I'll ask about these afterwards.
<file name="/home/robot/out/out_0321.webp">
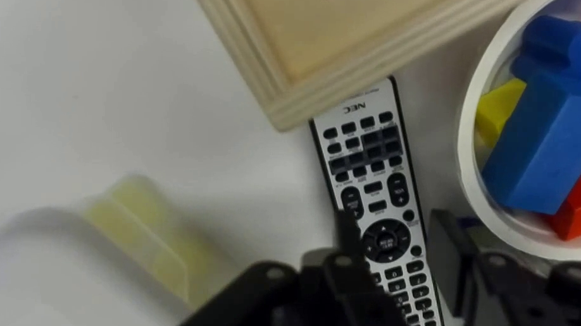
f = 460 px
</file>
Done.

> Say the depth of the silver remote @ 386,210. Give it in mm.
278 mm.
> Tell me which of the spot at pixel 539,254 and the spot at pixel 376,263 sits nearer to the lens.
The spot at pixel 539,254.
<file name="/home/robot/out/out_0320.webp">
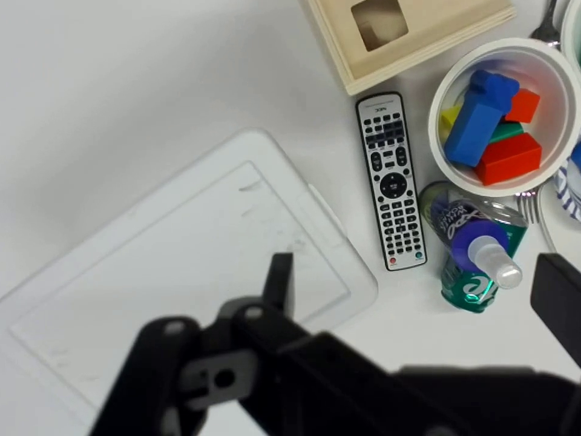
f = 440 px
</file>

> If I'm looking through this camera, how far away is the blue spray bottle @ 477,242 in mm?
388 mm.
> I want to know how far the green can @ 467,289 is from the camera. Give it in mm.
509 mm.
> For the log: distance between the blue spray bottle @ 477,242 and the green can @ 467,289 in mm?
142 mm.
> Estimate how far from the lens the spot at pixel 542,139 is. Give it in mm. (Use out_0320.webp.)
462 mm.
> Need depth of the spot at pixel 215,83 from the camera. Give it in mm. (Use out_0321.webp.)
259 mm.
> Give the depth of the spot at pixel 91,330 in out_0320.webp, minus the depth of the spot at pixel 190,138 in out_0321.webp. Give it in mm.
145 mm.
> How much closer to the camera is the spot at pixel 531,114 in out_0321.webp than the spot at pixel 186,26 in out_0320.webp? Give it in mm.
235 mm.
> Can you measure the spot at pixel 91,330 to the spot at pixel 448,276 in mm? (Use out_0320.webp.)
386 mm.
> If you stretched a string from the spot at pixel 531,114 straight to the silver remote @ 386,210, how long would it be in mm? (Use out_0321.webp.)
96 mm.
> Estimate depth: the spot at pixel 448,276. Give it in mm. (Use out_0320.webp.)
526 mm.
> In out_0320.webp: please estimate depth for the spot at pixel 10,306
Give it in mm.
403 mm.
